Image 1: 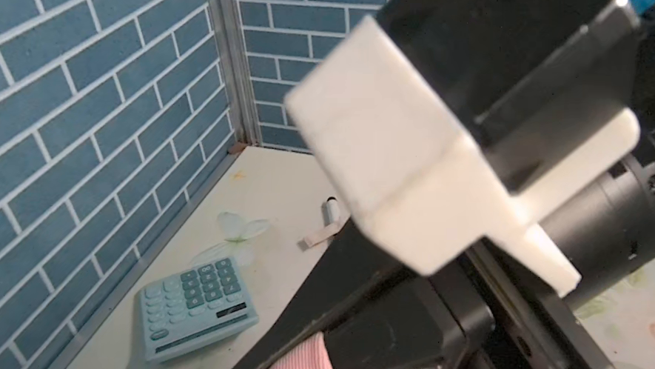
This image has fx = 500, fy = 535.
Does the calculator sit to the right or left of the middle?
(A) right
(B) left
B
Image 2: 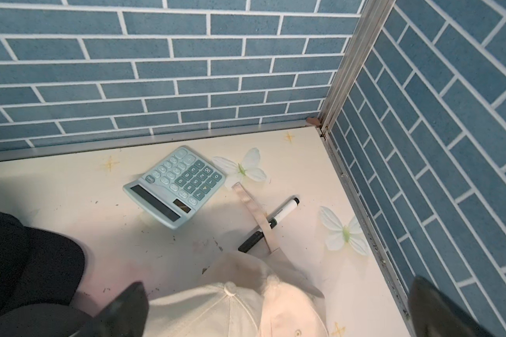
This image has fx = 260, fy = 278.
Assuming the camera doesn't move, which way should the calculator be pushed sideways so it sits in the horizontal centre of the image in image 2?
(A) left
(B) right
B
